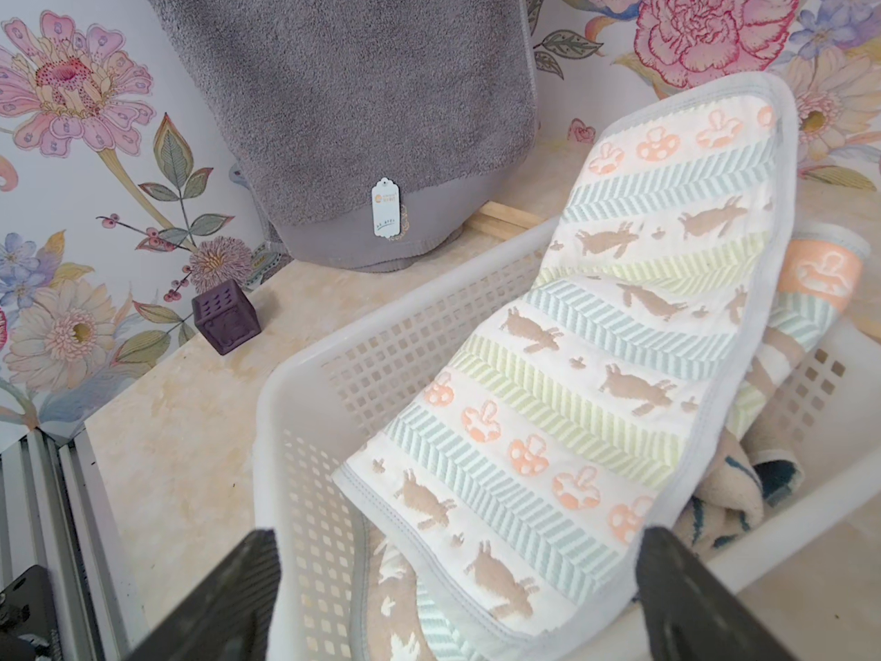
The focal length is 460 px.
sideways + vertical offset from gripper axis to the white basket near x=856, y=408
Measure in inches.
right: 8.5 inches and down: 3.0 inches
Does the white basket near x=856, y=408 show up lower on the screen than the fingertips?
no
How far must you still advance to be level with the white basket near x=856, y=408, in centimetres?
approx. 14.0 centimetres
